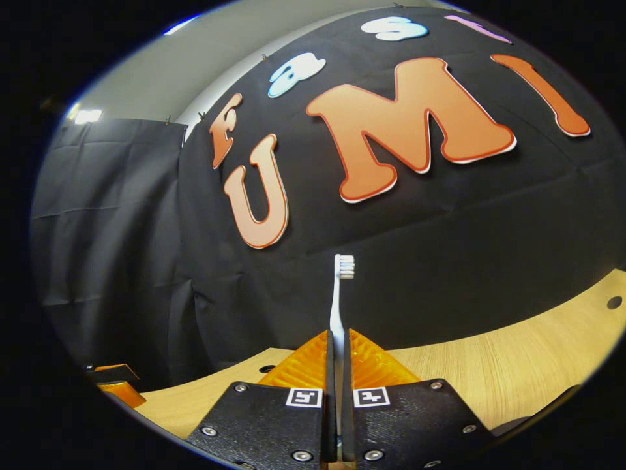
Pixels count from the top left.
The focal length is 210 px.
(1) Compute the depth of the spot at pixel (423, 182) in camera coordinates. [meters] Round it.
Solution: 0.32 m
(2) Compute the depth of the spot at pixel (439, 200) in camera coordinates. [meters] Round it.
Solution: 0.31 m
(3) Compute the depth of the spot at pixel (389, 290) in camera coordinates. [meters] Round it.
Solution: 0.39 m
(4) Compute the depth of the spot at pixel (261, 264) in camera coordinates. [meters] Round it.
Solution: 0.61 m
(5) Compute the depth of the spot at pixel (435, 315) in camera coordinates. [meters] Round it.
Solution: 0.33 m
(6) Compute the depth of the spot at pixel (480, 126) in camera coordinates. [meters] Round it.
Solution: 0.23 m
